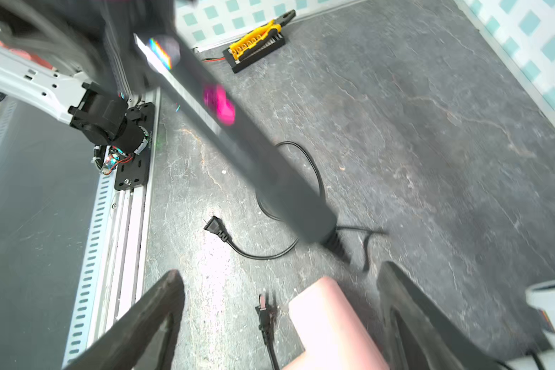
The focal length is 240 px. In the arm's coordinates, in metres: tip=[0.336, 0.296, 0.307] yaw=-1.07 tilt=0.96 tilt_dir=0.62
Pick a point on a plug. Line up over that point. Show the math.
Plug: at (213, 227)
Where the gripper would land: (307, 290)
Offset right in the image ≈ -0.164 m
Offset up in the image ≈ 0.091 m
Image right, in the arm's axes = (cos(yaw), sin(yaw)) = (cos(-1.07), sin(-1.07)) = (0.480, -0.877)
Image up, in the arm's axes = (-sin(yaw), cos(yaw)) = (0.877, 0.480)
Move = offset right · image right + offset up · image up = -0.164 · (0.480, -0.877) + 0.091 · (0.877, 0.480) = (0.001, 0.188) m
Goal = tip + move = (0.336, 0.296) + (0.001, 0.188) = (0.337, 0.484) m
Distance to move = √(0.001² + 0.188²) = 0.188 m
Already lined up (within 0.02 m)? 0.188 ≥ 0.02, so no
